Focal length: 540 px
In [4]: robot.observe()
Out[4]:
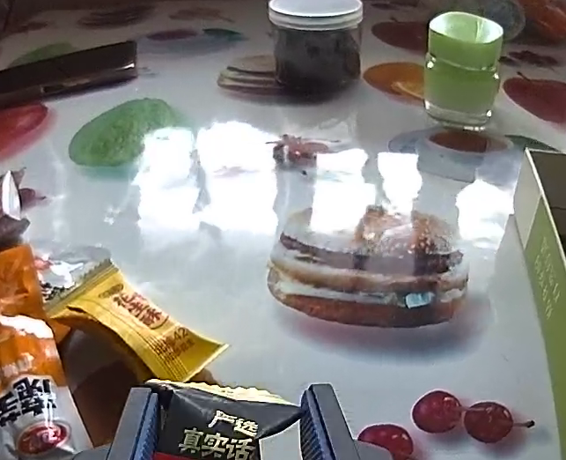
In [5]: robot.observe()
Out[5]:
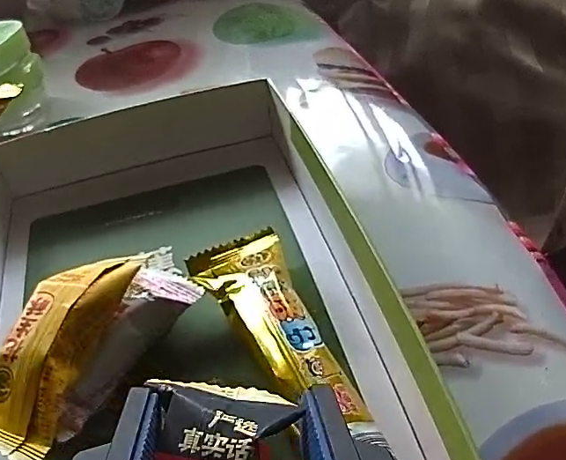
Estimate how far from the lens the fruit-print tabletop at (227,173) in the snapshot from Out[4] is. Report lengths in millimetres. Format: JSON {"value_mm": 314}
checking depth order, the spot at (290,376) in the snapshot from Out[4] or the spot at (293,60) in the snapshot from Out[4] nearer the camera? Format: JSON {"value": "spot at (290,376) in the snapshot from Out[4]"}
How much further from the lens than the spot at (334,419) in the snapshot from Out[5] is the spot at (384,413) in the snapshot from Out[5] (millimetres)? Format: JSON {"value_mm": 63}
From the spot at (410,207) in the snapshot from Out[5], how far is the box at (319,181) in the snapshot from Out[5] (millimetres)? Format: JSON {"value_mm": 50}
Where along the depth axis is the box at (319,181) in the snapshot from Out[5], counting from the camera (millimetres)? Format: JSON {"value_mm": 214}
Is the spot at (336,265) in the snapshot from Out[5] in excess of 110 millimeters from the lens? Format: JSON {"value": true}
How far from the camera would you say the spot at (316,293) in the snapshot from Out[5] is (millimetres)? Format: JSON {"value_mm": 206}
